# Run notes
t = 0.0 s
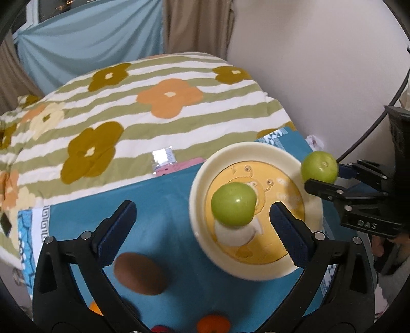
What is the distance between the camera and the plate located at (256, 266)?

15.4 centimetres.

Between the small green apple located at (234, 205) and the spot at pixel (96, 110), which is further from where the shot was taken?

The spot at pixel (96, 110).

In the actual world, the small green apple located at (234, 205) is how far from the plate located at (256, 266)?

9.0 centimetres.

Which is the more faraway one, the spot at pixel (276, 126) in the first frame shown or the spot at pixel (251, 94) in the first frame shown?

The spot at pixel (251, 94) in the first frame shown.

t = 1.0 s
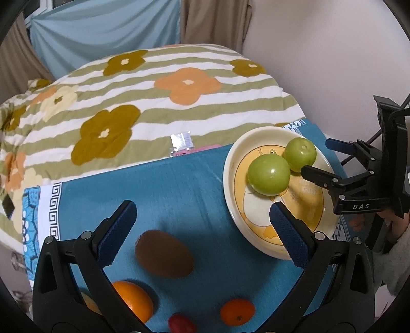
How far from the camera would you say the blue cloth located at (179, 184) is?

21.1 centimetres.

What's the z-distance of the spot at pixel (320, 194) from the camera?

20.5 centimetres.

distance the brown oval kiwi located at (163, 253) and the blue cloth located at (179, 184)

9.9 centimetres.

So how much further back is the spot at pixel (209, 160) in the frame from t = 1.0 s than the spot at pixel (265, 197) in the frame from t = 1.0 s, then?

3.5 centimetres.

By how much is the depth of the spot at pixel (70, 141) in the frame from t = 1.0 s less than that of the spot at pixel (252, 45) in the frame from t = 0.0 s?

41.0 centimetres.

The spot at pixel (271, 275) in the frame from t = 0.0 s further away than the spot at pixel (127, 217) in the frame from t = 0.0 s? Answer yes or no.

Yes.

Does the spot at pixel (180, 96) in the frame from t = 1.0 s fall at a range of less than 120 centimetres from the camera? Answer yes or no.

Yes.

